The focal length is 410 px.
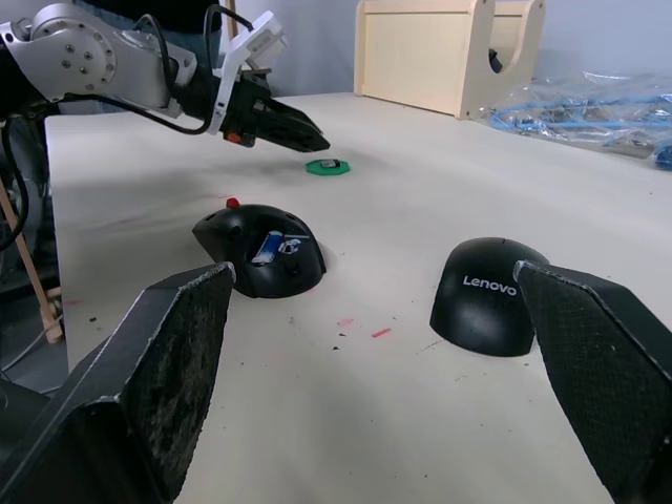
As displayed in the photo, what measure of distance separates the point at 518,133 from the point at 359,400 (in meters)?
0.559

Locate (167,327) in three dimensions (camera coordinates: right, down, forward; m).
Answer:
(-0.027, 0.012, 0.066)

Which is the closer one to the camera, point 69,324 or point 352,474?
point 352,474

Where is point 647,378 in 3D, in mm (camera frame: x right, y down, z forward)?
(46, 19, 60)

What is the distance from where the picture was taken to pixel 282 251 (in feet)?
0.797

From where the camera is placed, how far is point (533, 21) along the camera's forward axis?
0.660 meters

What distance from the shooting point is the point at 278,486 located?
0.448ft

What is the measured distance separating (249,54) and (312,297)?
229mm

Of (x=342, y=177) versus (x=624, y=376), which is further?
(x=342, y=177)

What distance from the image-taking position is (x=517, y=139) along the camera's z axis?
0.584m

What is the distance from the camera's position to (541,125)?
0.571 m

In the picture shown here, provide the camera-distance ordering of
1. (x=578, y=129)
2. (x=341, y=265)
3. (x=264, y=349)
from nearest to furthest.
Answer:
(x=264, y=349) → (x=341, y=265) → (x=578, y=129)

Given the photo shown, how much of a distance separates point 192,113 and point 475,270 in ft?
0.940

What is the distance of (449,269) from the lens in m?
0.225

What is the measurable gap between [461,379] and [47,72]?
34.7 cm

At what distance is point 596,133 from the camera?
520mm

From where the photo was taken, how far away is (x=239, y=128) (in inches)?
14.96

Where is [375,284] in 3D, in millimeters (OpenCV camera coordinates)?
(24, 21, 249)

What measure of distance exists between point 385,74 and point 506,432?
79.3 cm

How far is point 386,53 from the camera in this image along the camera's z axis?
80.7cm

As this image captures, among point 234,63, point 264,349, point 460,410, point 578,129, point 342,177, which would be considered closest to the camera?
point 460,410

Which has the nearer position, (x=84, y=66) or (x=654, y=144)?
(x=84, y=66)

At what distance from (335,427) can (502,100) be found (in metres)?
0.658
